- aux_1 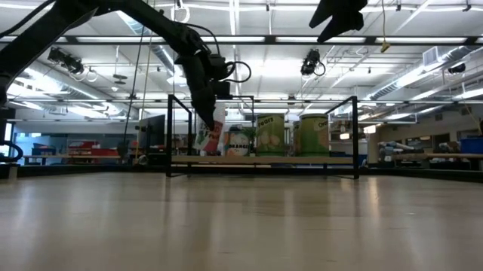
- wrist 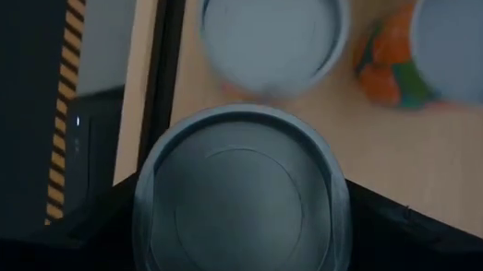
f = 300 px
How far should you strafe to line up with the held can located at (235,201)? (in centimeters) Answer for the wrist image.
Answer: 0.4 cm to the left.
